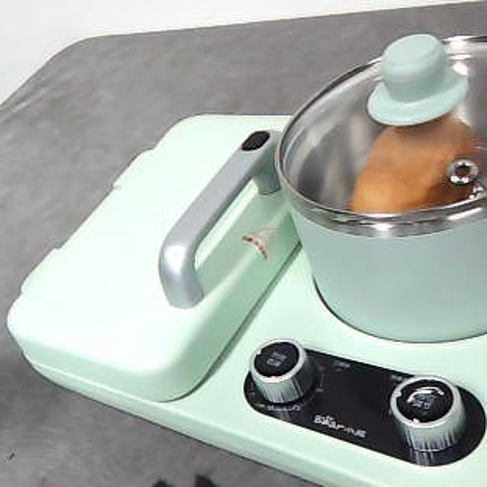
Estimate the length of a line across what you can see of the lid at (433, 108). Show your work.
True size ≈ 9.5 cm
Edges: (433, 36), (433, 230)
Size in pixels = 230 - 36 = 194 px
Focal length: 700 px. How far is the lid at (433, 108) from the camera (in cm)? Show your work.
Depth = focal length × true size / size in pixels = 700 × 9.5 / 194 = 34.3 cm
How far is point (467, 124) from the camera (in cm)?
37.1
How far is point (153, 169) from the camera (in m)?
0.563
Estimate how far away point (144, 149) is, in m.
0.777
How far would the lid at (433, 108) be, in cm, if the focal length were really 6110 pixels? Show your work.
Depth = focal length × true size / size in pixels = 6110 × 9.5 / 194 = 299.2 cm
